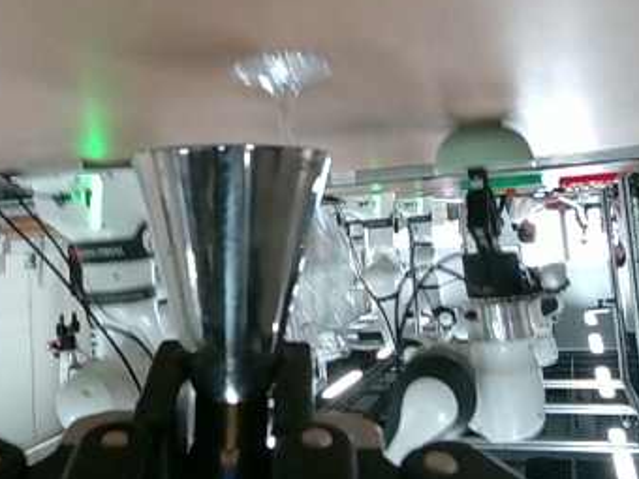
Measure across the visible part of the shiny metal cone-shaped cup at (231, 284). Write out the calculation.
Actual span ≈ 4.9 cm
Edges: (231, 145), (231, 402)
Span in pixels = 402 - 145 = 257 px
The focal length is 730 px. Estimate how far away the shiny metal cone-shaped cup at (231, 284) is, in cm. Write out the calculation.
Distance from the camera = focal length · actual span / span in pixels = 730 · 4.9 / 257 = 13.9 cm
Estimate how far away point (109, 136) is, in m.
0.795
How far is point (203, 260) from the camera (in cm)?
13.2
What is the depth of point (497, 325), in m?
0.912
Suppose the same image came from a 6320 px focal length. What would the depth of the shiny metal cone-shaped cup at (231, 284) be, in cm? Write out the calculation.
Distance from the camera = focal length · actual span / span in pixels = 6320 · 4.9 / 257 = 120.5 cm
